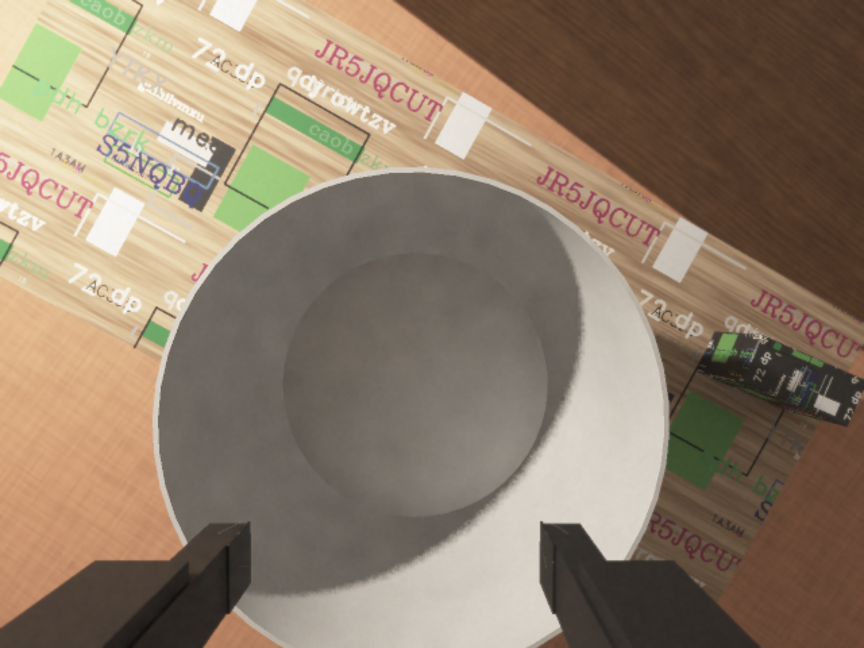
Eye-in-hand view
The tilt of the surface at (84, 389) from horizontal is 0 degrees.
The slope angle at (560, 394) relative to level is 69 degrees.
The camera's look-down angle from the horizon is 88 degrees.
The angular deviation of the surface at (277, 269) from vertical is 8 degrees.
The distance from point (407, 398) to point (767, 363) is 208 mm.
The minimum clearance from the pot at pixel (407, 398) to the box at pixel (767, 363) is 83 mm.
